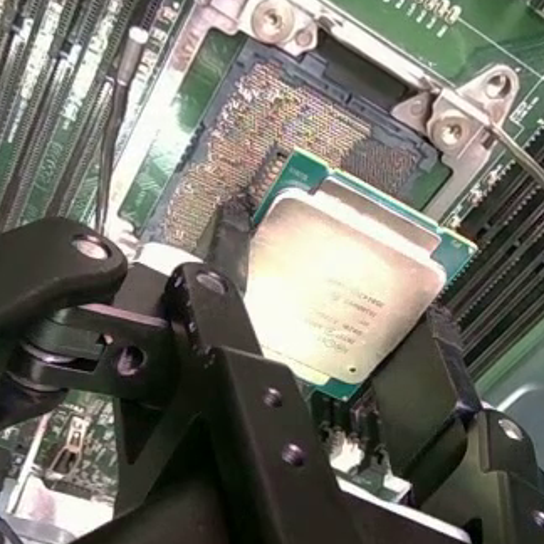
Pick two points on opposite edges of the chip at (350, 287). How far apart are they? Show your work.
Real size: about 4.1 cm
Edge pixels: (255, 227), (413, 327)
Apparent size = sqrt((413 - 255)^2 + (327 - 227)^2) = 187 px
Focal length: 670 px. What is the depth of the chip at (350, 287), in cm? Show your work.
Depth = focal length * real size / apparent size = 670 * 4.1 / 187 = 14.7 cm
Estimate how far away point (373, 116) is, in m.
0.15
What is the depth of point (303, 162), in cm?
13.6
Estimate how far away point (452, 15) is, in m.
0.14
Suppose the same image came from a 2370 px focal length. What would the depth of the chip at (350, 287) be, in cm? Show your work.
Depth = focal length * real size / apparent size = 2370 * 4.1 / 187 = 52.0 cm
